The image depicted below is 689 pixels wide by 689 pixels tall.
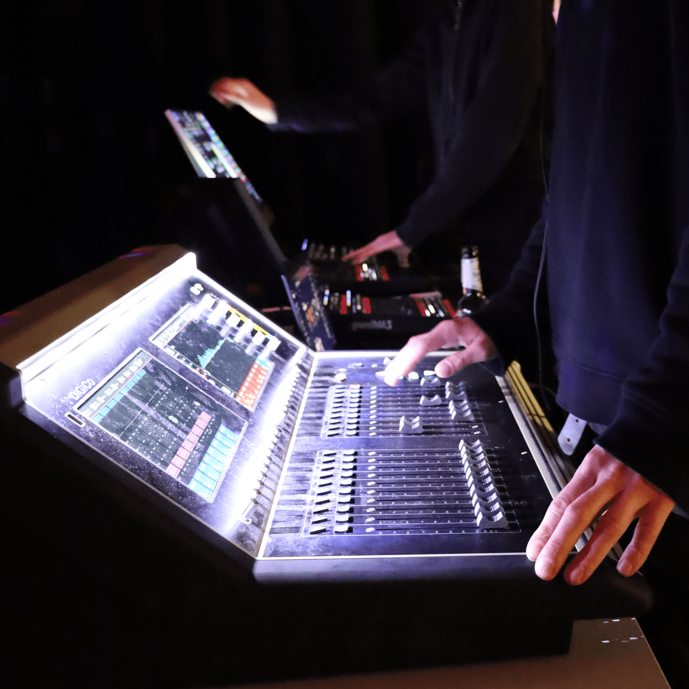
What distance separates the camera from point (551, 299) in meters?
1.05

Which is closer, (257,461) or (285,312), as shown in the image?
(257,461)

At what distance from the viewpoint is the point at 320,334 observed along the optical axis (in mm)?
1344

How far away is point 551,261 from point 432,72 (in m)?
1.66

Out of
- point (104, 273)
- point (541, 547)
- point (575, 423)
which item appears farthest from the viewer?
point (575, 423)

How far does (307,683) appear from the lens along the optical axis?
1.94 ft

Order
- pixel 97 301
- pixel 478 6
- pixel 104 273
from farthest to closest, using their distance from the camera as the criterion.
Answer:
pixel 478 6
pixel 104 273
pixel 97 301

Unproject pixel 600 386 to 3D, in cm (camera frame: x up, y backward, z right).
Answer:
(-6, -88, 39)

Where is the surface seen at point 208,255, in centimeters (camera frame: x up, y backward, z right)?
(23, -149, -35)

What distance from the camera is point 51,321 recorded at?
2.08 feet

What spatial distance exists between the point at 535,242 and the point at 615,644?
2.60ft

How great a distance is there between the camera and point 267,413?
90 cm

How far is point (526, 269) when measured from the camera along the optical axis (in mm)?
1176

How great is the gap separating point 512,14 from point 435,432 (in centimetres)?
140

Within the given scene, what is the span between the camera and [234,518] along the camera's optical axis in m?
0.63

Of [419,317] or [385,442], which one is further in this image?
[419,317]

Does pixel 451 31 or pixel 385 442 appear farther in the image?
pixel 451 31

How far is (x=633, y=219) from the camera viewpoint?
30.7 inches

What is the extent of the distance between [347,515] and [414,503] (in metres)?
0.09

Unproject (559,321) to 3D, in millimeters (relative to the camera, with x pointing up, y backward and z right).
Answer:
(40, -1023, 380)

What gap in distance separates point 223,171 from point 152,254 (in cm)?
95

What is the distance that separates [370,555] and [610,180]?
0.59 m

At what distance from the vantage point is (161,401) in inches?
28.7
